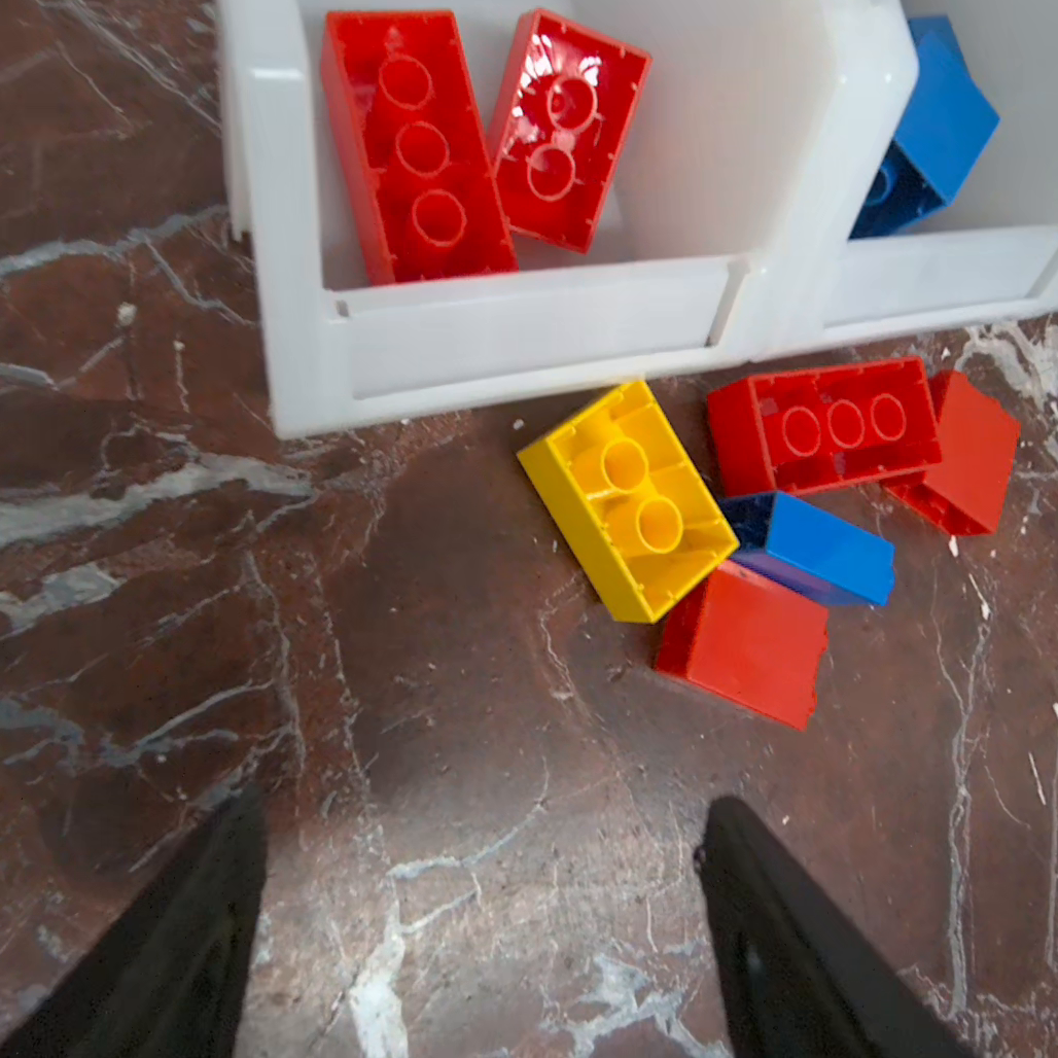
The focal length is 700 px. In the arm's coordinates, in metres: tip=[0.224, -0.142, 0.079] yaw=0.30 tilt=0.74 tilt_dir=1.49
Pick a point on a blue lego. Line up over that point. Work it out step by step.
Blue lego: pixel (818, 555)
Where the gripper would land: (374, 743)
Gap right in the image ≈ 0.102 m
Gap up in the image ≈ 0.040 m
Image right, in the arm's axes = (cos(yaw), sin(yaw)) = (cos(0.30), sin(0.30)) = (0.955, 0.296)
Image up, in the arm's axes = (-sin(yaw), cos(yaw)) = (-0.296, 0.955)
Move = gap right × image right + gap up × image up = 0.102 × (0.955, 0.296) + 0.040 × (-0.296, 0.955) = (0.086, 0.068) m
Goal = tip + move = (0.224, -0.142) + (0.086, 0.068) = (0.310, -0.074) m
Distance to move = √(0.086² + 0.068²) = 0.110 m
Already lined up (within 0.02 m)? 0.110 ≥ 0.02, so no
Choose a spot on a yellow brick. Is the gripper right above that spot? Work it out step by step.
Yellow brick: pixel (612, 473)
Where the gripper would land: (374, 743)
Gap right in the image ≈ 0.054 m
Gap up in the image ≈ 0.059 m
Image right, in the arm's axes = (cos(yaw), sin(yaw)) = (cos(0.30), sin(0.30)) = (0.955, 0.296)
Image up, in the arm's axes = (-sin(yaw), cos(yaw)) = (-0.296, 0.955)
Move = gap right × image right + gap up × image up = 0.054 × (0.955, 0.296) + 0.059 × (-0.296, 0.955) = (0.034, 0.072) m
Goal = tip + move = (0.224, -0.142) + (0.034, 0.072) = (0.258, -0.070) m
Distance to move = √(0.034² + 0.072²) = 0.080 m
Lined up (within 0.02 m)? 0.080 ≥ 0.02, so no
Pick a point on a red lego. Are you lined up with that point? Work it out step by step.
Red lego: pixel (393, 57)
Where the gripper would land: (374, 743)
Gap right in the image ≈ -0.005 m, ignoring height (the point only appears right of the landing spot because of the viewpoint)
Gap up in the image ≈ 0.148 m
Image right, in the arm's axes = (cos(yaw), sin(yaw)) = (cos(0.30), sin(0.30)) = (0.955, 0.296)
Image up, in the arm's axes = (-sin(yaw), cos(yaw)) = (-0.296, 0.955)
Move = gap right × image right + gap up × image up = -0.005 × (0.955, 0.296) + 0.148 × (-0.296, 0.955) = (-0.049, 0.140) m
Goal = tip + move = (0.224, -0.142) + (-0.049, 0.140) = (0.175, -0.002) m
Distance to move = √((-0.049)² + 0.140²) = 0.148 m
Lined up (within 0.02 m)? 0.148 ≥ 0.02, so no
